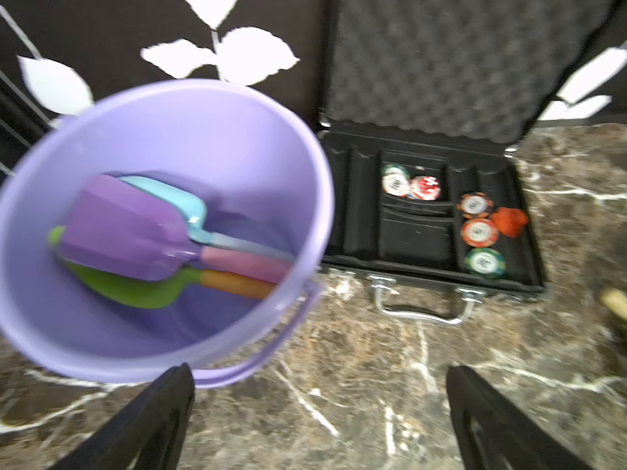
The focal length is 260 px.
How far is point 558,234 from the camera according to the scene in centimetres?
37.7

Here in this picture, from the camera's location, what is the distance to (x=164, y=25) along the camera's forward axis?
1.036ft

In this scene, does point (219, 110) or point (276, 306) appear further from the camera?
point (219, 110)

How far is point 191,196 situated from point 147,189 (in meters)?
0.036

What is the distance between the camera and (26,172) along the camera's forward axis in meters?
0.175

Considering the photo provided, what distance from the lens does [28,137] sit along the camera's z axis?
1.299ft

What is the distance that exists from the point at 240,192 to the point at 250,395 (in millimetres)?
209

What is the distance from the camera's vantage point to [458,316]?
0.311 m

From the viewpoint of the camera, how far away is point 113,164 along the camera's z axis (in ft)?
0.732

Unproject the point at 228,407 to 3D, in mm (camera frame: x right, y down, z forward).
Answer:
(-87, 165, 276)

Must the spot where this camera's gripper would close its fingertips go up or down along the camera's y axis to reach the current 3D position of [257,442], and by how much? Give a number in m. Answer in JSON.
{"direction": "down", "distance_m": 0.143}

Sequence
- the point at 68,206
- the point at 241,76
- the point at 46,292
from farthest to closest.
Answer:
the point at 241,76 > the point at 68,206 > the point at 46,292

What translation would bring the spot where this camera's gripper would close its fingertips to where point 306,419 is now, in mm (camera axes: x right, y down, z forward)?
(-8, 128, 178)

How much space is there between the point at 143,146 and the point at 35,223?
0.095m

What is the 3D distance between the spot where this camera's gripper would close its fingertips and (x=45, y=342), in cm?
13.8

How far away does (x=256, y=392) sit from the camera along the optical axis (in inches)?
11.12

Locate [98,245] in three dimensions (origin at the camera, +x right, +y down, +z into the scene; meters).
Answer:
(-0.165, 0.007, 0.205)

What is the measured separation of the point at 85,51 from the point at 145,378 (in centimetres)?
40.4

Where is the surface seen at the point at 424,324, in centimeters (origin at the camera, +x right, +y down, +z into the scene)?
(13.4, 10.0, 31.8)

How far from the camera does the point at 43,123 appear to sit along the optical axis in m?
0.402

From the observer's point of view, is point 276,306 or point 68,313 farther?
point 68,313

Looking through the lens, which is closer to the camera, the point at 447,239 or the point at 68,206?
the point at 68,206

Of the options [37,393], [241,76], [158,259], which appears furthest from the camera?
[241,76]

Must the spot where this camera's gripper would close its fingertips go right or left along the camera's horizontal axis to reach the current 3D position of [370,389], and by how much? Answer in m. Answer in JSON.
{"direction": "right", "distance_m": 0.060}

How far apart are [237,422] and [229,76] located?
1.335 ft

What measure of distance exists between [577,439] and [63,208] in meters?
0.512

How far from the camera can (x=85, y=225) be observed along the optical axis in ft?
0.664
